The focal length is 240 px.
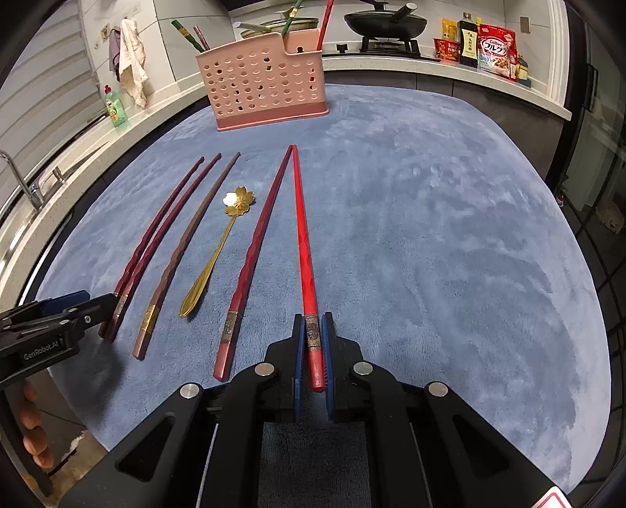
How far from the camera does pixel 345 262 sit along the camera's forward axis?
148 millimetres

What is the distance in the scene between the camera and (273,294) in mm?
142

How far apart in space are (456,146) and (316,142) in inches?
6.66

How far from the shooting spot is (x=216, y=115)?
317mm

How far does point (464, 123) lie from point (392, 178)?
232 millimetres

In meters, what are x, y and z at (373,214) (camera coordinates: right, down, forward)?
(0.043, -0.035, 0.171)

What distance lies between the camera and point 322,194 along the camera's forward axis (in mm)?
192

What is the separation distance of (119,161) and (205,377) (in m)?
0.55

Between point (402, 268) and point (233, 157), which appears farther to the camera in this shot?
point (233, 157)

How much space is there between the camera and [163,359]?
120 millimetres

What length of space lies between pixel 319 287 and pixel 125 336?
147 millimetres

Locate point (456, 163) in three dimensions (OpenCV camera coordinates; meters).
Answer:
(0.148, -0.104, 0.206)

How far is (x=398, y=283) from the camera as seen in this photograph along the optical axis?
0.14 metres

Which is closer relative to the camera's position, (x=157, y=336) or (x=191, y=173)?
(x=157, y=336)

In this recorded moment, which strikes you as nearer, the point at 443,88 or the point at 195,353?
the point at 195,353

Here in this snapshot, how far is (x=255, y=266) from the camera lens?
0.510 feet

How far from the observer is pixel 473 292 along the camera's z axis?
0.12 metres
